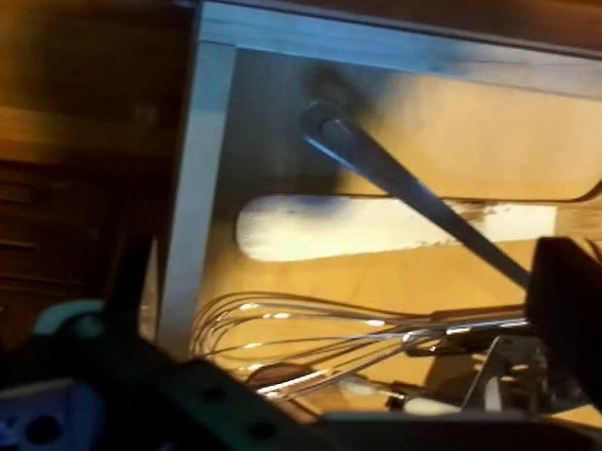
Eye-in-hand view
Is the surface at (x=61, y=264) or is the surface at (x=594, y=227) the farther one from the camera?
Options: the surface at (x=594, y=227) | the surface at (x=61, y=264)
the surface at (x=61, y=264)
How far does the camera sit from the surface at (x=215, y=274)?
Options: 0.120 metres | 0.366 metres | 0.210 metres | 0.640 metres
0.366 metres
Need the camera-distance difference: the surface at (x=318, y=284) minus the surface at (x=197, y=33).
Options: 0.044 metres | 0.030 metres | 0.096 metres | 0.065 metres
0.096 metres
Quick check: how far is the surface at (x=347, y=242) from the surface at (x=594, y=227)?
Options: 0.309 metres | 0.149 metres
0.149 metres
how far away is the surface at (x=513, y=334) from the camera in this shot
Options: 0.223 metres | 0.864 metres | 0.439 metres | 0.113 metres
0.439 metres
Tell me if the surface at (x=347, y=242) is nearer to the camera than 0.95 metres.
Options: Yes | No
Yes
